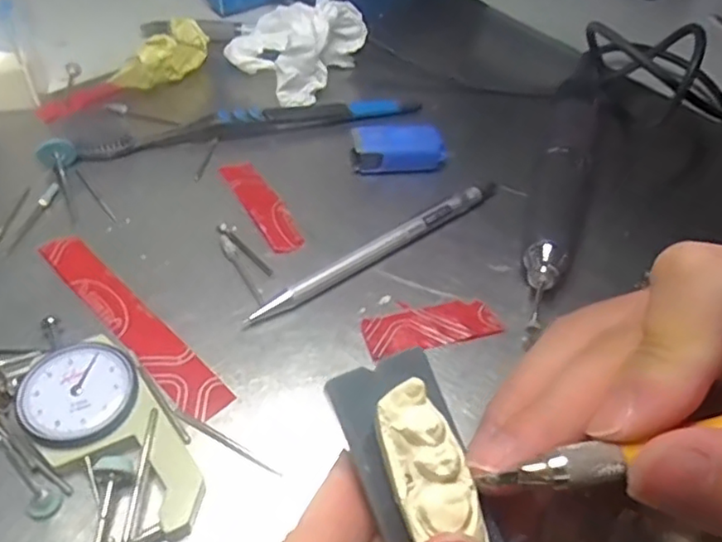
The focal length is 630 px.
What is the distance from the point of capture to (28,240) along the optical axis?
0.268m

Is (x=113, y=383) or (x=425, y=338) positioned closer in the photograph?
(x=113, y=383)

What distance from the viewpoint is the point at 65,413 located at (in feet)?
0.666

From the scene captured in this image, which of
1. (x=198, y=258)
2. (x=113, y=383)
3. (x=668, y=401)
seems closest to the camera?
(x=668, y=401)

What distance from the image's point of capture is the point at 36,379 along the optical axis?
0.211 metres

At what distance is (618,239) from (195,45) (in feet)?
0.836

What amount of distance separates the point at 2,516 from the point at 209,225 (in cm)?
13.7

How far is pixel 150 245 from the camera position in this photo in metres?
0.272

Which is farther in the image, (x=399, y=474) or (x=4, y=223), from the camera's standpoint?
(x=4, y=223)

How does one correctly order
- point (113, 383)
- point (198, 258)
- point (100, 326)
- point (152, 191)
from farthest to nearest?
1. point (152, 191)
2. point (198, 258)
3. point (100, 326)
4. point (113, 383)

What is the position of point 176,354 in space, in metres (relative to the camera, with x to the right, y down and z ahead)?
(-0.068, 0.031, 0.234)

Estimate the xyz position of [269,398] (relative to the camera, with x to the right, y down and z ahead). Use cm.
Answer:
(-3.3, 4.5, 22.4)

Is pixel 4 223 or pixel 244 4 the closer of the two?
pixel 4 223

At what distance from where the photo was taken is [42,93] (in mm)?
350

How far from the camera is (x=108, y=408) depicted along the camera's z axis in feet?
0.674

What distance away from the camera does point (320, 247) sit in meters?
0.281

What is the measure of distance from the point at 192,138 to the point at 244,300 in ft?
0.364

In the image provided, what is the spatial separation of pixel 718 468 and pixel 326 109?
0.883 ft

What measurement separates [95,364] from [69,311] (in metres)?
0.039

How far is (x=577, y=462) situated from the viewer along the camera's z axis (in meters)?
0.134

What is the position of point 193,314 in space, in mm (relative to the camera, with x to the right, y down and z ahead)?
(-66, 17, 248)

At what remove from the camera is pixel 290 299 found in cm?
24.9

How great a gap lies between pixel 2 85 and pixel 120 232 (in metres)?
0.119
